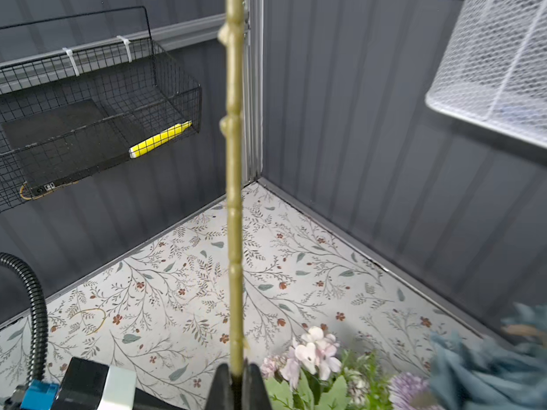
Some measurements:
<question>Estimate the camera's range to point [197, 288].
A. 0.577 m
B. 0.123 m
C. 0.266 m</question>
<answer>A. 0.577 m</answer>
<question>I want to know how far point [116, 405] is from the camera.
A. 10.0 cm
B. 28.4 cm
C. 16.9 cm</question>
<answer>C. 16.9 cm</answer>
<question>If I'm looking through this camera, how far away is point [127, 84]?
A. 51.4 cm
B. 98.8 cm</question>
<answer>A. 51.4 cm</answer>
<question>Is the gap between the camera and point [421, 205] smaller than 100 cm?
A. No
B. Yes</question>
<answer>B. Yes</answer>
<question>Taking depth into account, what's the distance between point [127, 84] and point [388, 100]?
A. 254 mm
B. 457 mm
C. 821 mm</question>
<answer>B. 457 mm</answer>
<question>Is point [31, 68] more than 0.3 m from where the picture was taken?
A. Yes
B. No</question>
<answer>A. Yes</answer>
